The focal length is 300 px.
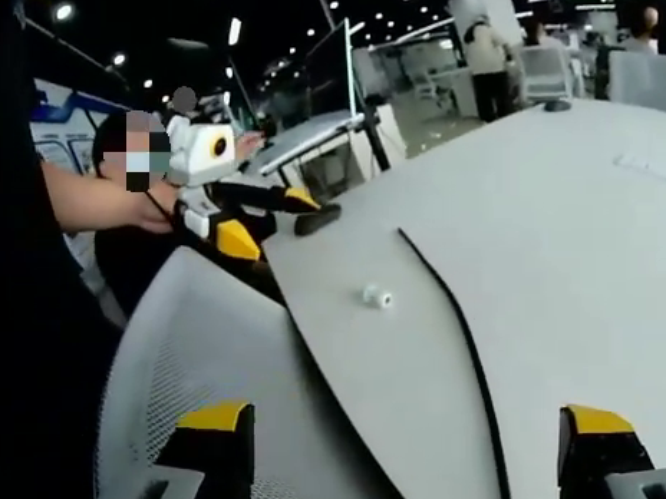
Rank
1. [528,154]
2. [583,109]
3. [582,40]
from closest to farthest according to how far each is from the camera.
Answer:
[528,154]
[583,109]
[582,40]

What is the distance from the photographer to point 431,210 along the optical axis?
45.8cm

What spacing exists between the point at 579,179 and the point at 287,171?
4.932ft

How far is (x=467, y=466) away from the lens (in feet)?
0.495

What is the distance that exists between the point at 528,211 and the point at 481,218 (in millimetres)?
69

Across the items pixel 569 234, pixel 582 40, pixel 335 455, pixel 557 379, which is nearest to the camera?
pixel 557 379

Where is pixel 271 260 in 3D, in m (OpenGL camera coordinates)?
(-0.113, -0.019, -0.552)

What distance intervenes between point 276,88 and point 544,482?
5.076 metres

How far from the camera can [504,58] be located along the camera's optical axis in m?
2.488

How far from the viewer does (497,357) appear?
0.688ft

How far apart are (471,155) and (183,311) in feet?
2.017

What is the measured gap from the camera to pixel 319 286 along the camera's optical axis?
41.2cm

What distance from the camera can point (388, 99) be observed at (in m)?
4.950

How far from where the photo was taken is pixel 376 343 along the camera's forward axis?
285 mm

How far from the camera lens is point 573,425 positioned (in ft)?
0.206

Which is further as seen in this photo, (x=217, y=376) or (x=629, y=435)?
(x=217, y=376)

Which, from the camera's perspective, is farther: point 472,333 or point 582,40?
point 582,40

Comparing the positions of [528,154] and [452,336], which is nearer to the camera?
[452,336]

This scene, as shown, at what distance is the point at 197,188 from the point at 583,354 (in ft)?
1.354

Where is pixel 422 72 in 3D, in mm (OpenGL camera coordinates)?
(1428, 3180, -4554)

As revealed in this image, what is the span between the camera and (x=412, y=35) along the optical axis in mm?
4258

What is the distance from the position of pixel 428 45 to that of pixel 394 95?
1.162m

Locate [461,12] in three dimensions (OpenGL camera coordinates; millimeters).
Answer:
(1855, 4043, -3574)
